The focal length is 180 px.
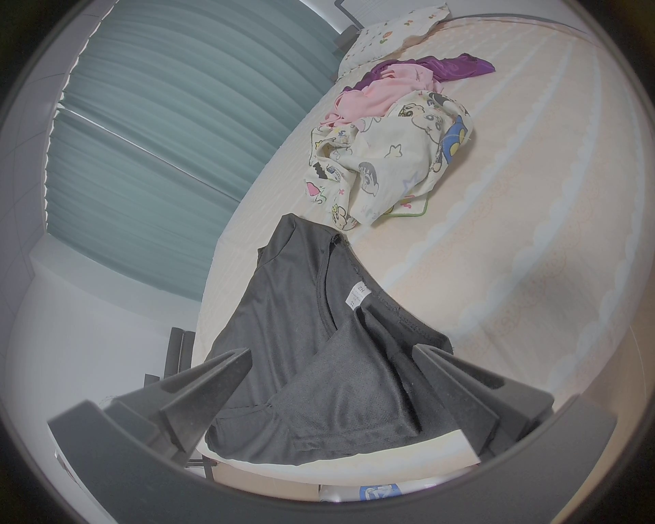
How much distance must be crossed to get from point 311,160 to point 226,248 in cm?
76.0

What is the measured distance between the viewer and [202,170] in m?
1.216

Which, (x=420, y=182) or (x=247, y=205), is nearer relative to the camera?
(x=420, y=182)

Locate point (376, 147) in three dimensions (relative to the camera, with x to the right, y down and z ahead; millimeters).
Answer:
(55, -128, 172)

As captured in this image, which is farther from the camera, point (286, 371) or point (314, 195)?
point (314, 195)

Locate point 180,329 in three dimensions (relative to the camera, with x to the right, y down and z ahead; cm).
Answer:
(-184.4, 84.9, 174.3)

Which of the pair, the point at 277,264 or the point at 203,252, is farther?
the point at 203,252

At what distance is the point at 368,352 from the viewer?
133 millimetres

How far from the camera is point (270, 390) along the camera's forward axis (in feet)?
0.710

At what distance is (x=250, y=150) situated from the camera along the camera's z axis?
126.1 cm

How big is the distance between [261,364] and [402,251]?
27.0 cm

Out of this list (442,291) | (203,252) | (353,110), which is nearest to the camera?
(442,291)

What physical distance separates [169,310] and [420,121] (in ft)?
9.277

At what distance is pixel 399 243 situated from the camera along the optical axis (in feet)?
0.586

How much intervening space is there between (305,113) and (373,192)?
1.554 meters

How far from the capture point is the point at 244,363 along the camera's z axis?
8.1cm

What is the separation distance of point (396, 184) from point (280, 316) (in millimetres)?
244

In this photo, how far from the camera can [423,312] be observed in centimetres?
13.6

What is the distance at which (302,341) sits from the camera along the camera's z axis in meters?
0.214

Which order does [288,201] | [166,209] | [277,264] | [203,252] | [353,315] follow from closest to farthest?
1. [353,315]
2. [277,264]
3. [288,201]
4. [166,209]
5. [203,252]

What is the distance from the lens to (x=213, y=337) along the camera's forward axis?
51.4cm

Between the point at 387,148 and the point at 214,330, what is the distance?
0.701m

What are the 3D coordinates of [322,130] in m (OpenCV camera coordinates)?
(-0.008, -0.232, 0.269)
